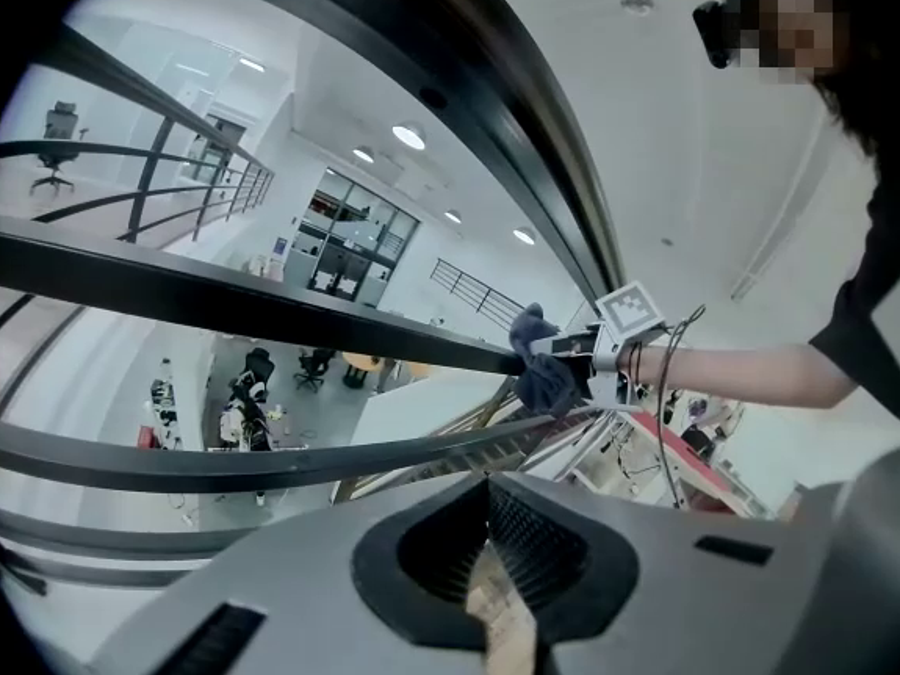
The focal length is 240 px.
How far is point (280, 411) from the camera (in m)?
2.829
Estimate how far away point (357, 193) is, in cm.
644.4
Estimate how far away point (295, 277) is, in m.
6.441
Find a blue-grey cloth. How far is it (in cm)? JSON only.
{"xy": [548, 390], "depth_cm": 35.9}
